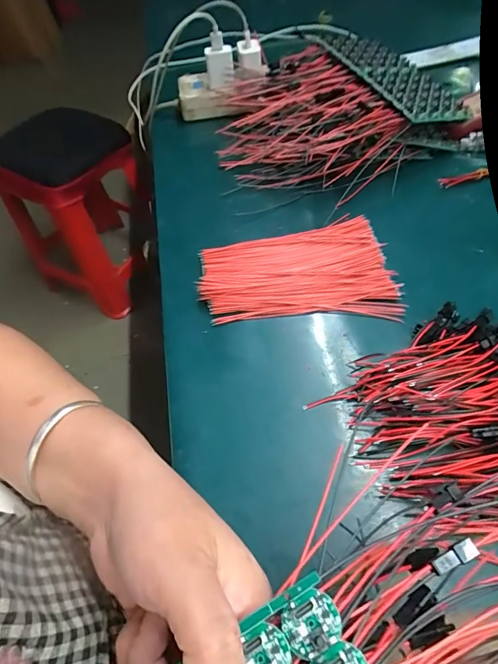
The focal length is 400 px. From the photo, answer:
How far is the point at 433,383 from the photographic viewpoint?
298 mm

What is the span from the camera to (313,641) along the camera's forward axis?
148mm

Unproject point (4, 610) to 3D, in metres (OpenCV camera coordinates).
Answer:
(-0.104, 0.119, 0.172)

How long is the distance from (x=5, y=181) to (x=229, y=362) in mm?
1019

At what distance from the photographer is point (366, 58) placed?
1.779 ft

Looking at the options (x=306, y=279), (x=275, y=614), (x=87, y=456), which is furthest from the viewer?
(x=306, y=279)

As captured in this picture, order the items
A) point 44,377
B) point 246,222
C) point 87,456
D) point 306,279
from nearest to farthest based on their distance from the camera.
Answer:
point 87,456 < point 44,377 < point 306,279 < point 246,222

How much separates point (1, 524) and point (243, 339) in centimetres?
22.2

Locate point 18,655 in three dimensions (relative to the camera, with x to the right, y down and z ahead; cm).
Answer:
(-10.0, 14.0, 17.4)

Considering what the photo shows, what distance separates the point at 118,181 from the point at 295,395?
1.14 metres

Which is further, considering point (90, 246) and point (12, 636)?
point (90, 246)

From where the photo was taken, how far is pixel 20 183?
1.04 metres

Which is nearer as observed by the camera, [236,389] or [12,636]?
[12,636]

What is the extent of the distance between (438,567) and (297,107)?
514 millimetres

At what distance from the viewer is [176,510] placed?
6.81 inches

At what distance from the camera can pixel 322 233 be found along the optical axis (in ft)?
1.40

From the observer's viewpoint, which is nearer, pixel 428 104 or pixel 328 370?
pixel 328 370

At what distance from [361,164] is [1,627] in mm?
500

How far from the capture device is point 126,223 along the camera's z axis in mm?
1674

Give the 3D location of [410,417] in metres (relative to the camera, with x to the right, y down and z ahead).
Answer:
(0.118, 0.062, 0.293)

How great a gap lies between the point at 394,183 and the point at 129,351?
1032mm

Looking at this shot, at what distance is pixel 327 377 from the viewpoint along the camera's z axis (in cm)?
33.6

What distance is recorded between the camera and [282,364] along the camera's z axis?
0.35 m
